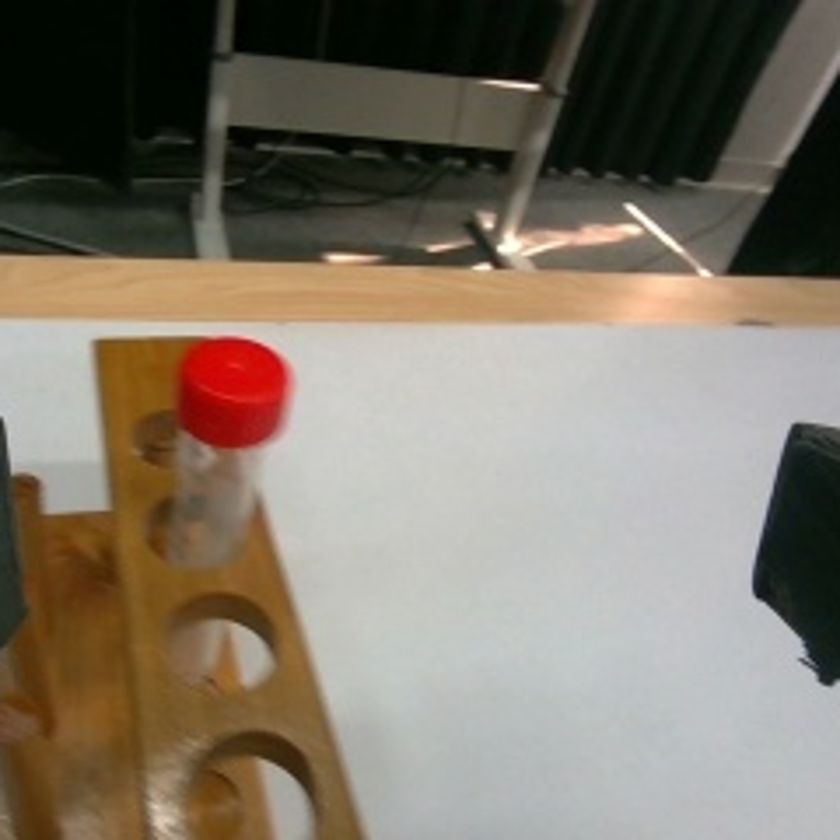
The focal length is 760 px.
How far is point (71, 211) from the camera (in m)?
1.744
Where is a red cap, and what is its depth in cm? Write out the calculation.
Location: (236, 376)
Edges: (234, 337), (234, 446)
Span in pixels = 446 - 337 = 109 px
Actual span ≈ 2.1 cm
Depth = focal length * actual span / span in pixels = 760 * 2.1 / 109 = 14.6 cm
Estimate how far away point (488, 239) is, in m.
1.911
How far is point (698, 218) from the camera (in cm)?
231.0
